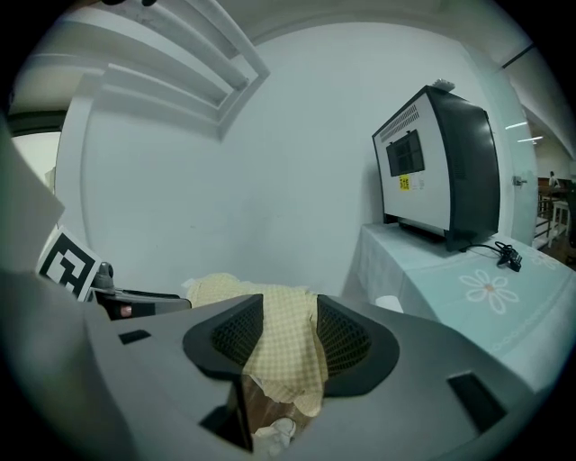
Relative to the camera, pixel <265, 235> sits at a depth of 40 inches.
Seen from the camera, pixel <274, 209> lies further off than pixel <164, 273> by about 17 inches.
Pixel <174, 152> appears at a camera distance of 24 inches.
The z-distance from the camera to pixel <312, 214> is 34 inches.
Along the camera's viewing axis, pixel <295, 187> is 34 inches out.
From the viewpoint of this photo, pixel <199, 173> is 31 inches away.
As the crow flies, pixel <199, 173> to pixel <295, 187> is 26 inches.
